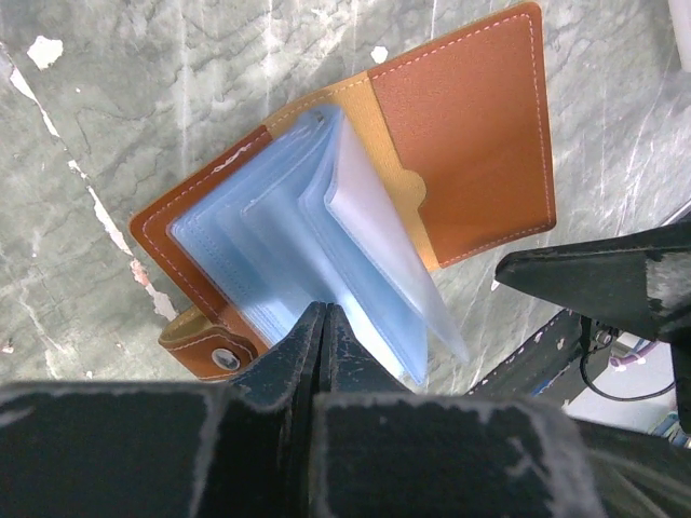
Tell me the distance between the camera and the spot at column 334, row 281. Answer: 14.2 cm
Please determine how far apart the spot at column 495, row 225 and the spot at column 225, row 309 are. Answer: 12.0 cm
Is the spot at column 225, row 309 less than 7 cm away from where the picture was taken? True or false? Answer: false
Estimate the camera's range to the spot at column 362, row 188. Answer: 13.6 cm
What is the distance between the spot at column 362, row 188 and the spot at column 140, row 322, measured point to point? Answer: 9.2 cm
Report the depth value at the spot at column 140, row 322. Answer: 15.0 cm
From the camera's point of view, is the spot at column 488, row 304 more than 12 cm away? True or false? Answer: true
